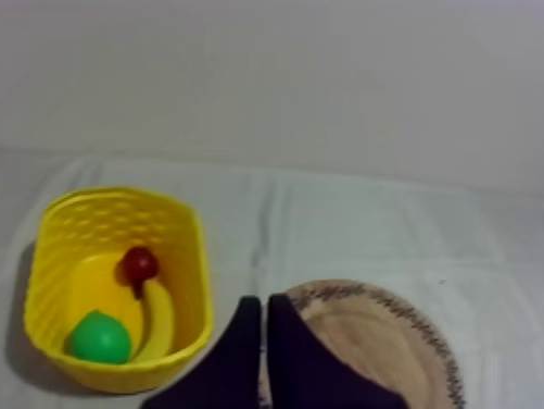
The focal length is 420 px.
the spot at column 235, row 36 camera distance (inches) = 25.1
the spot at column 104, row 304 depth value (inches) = 20.1
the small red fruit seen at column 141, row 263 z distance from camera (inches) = 20.6
